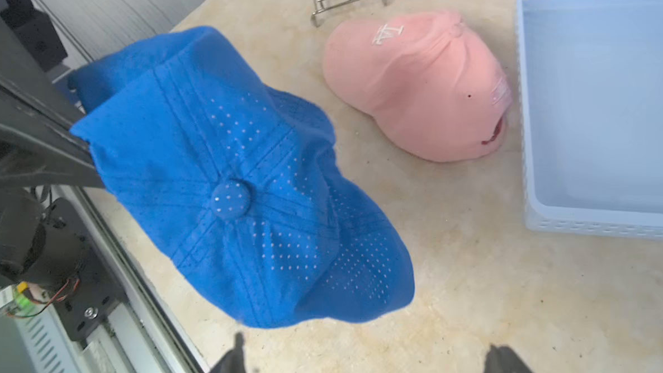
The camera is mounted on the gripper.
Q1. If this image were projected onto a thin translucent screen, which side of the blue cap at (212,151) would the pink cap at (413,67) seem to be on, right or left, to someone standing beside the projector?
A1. Right

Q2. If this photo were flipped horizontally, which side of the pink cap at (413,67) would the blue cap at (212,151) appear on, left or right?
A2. Right

